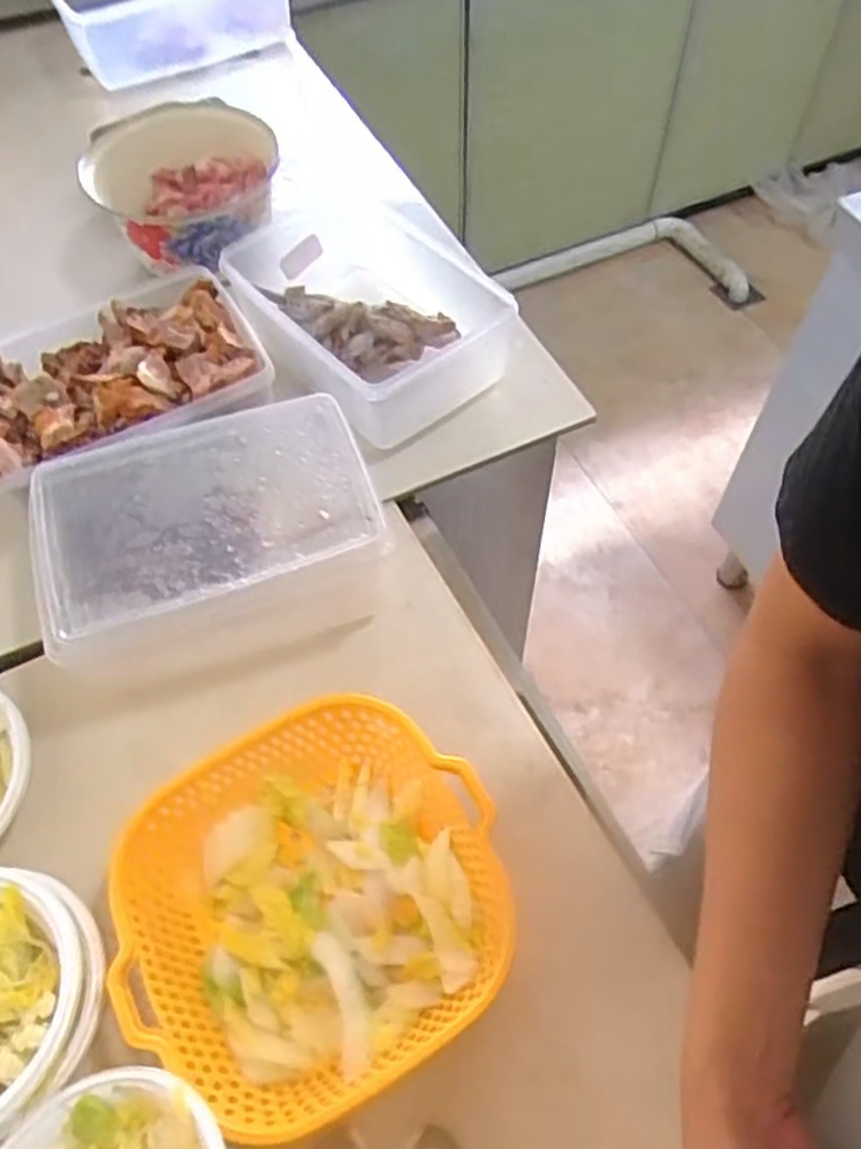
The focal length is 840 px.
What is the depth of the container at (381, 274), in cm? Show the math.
Opposite edges: (271, 221), (475, 399)
Actual size ≈ 25.3 cm
Apparent size = sqrt((475 - 271)^2 + (399 - 221)^2) = 271 px
Distance from the camera = focal length * actual size / apparent size = 840 * 25.3 / 271 = 78.4 cm
